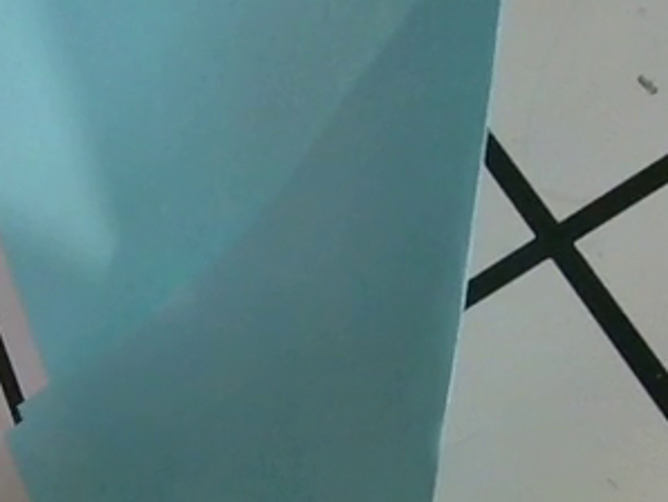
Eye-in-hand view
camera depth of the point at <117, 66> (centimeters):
18.2
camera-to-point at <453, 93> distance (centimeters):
15.5
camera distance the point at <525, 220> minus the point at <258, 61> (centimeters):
-2.4
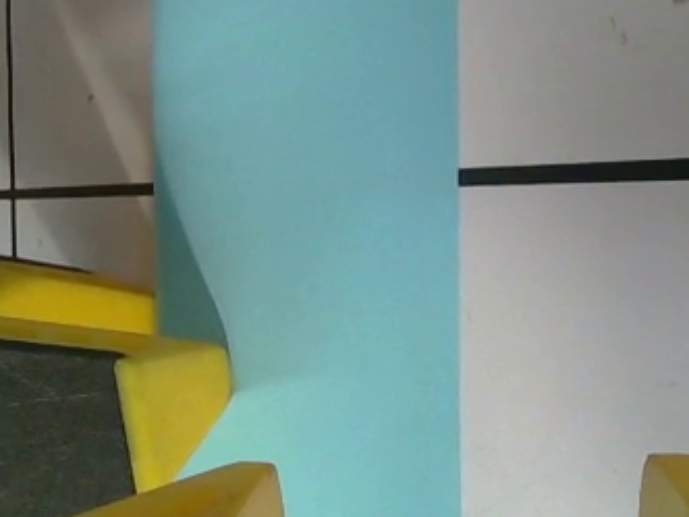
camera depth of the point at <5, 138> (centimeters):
32.8
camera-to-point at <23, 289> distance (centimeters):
23.5
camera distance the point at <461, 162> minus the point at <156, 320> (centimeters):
-7.7
